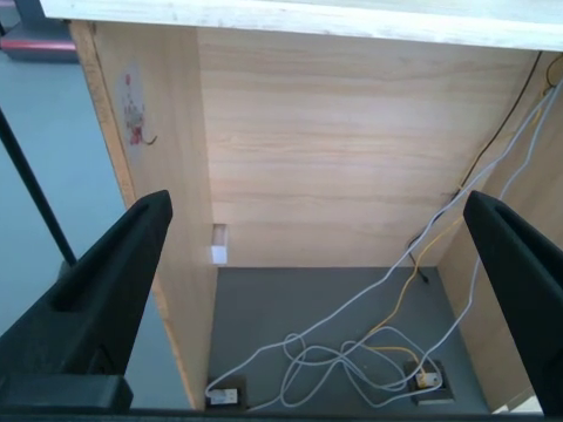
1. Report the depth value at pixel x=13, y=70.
1.974 m
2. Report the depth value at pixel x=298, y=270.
1.264 m
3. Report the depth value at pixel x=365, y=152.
0.970 m
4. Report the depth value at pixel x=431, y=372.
1.084 m
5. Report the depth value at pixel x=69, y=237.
1.406 m
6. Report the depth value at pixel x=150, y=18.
0.265 m
